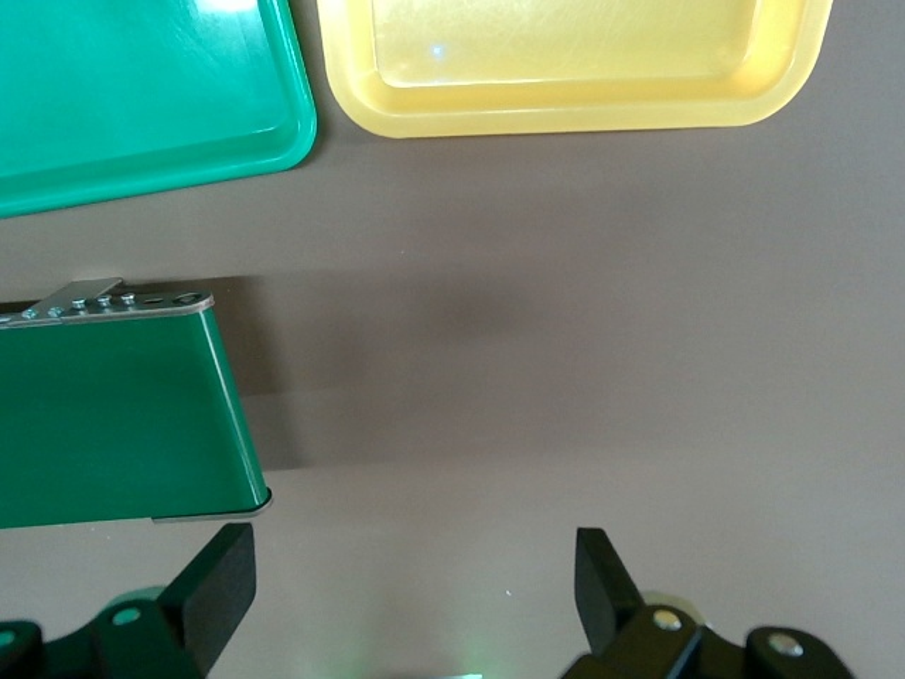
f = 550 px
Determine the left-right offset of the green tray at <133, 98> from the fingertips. 17.7 centimetres to the left.
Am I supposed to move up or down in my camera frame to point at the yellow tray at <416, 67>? Up.
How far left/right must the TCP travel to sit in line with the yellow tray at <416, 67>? 1.0 centimetres to the left.
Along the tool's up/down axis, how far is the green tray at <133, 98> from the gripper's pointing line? 18.4 centimetres up.
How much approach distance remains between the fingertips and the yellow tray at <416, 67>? 17.4 centimetres.
